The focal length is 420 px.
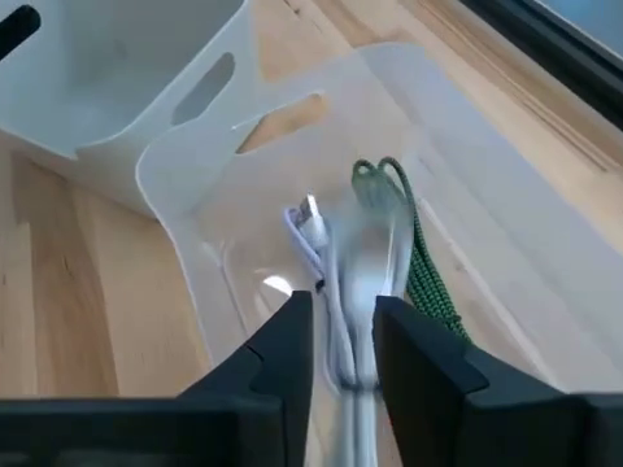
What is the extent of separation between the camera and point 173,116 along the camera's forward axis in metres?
0.229

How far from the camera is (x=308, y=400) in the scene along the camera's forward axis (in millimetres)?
86

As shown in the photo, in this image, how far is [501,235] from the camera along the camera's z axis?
22.6 centimetres

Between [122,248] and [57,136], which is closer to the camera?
[122,248]

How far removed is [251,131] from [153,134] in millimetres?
97

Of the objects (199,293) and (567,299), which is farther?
(199,293)

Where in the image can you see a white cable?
(335,306)

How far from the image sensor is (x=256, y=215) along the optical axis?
260 mm

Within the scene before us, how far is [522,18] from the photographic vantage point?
0.994ft

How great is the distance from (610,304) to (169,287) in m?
0.230

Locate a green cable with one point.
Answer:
(419, 266)

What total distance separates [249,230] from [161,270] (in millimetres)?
58

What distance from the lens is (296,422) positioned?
0.227 feet

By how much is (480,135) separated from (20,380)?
30.6 cm

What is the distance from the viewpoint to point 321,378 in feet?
0.666

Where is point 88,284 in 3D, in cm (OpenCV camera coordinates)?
(-13.7, 3.2, 25.4)

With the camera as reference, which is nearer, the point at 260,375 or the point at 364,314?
the point at 260,375

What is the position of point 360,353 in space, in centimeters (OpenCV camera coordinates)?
(2.2, 5.5, 19.3)

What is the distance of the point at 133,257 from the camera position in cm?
25.9
